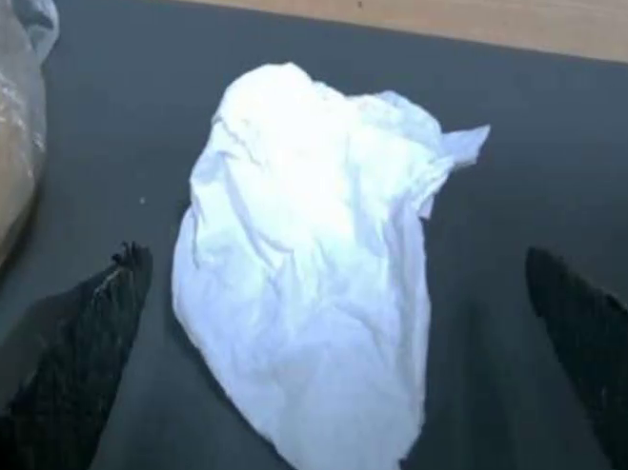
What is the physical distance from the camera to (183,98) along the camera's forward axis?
0.588 feet

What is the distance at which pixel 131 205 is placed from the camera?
149mm

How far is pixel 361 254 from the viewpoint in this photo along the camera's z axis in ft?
0.41

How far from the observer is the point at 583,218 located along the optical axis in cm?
16.5

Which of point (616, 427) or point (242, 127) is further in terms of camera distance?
point (242, 127)

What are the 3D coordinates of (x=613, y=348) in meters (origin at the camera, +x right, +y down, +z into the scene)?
(0.060, 0.017, 0.093)

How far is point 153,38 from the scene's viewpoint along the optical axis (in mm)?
197

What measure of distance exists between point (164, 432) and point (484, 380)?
87mm

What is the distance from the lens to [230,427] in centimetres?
11.5

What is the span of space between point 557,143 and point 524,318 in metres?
0.07

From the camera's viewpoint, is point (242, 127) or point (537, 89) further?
point (537, 89)

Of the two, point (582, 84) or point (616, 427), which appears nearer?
point (616, 427)

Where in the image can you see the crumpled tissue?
(317, 273)

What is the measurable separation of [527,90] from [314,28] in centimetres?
9.6

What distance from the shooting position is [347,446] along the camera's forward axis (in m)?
0.11

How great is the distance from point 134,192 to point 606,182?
172mm

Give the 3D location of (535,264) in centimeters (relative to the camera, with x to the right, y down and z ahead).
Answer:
(5.9, 0.6, 12.3)

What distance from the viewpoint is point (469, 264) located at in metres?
0.15
